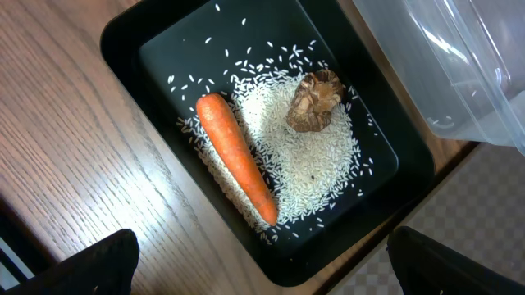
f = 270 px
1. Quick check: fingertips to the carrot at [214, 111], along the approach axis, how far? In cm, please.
14.6
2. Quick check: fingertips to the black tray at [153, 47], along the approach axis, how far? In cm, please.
19.1
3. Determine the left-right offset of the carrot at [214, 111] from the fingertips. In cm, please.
4.2 left
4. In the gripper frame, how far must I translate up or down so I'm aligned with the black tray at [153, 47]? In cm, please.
4.7 up
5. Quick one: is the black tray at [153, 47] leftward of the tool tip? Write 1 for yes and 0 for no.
1
